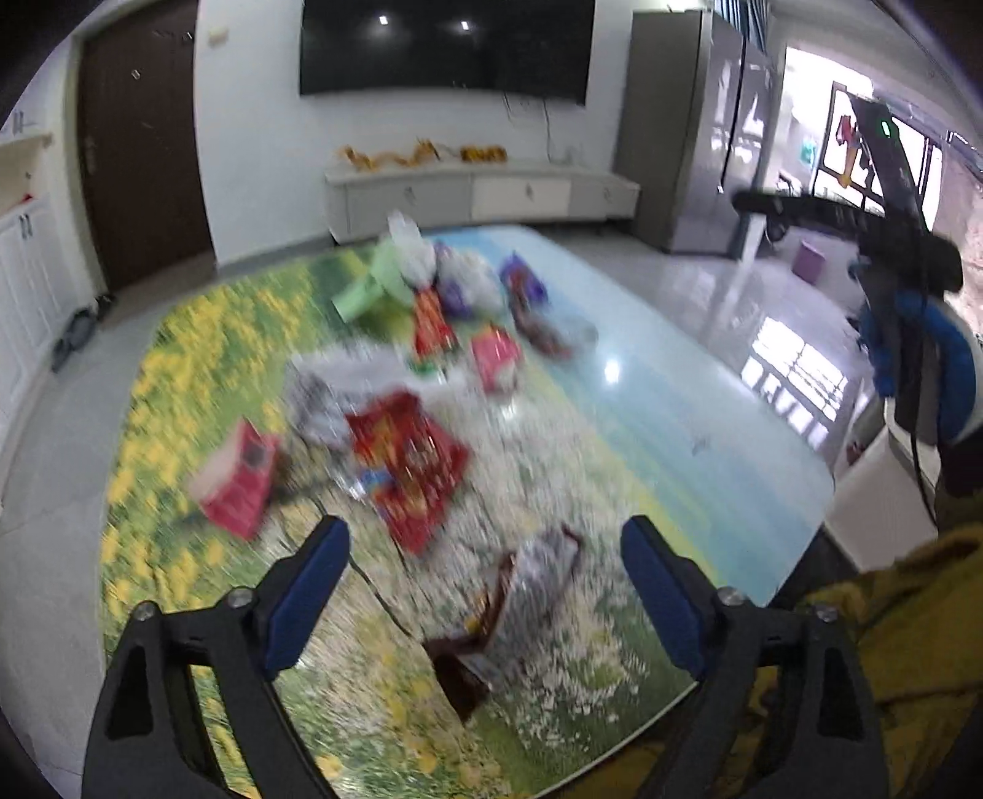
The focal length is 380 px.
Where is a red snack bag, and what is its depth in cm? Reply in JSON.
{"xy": [409, 458], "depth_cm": 19.6}
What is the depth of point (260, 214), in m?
1.37
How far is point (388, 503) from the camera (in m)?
0.18
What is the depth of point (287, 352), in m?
0.31
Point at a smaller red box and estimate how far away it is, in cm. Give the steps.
Location: (494, 356)
Edge pixels: (495, 325), (495, 394)
Size in pixels = 394 - 325 = 69 px
Real size ~ 5.4 cm
Distance from the camera = focal length * real size / size in pixels = 380 * 5.4 / 69 = 29.7 cm
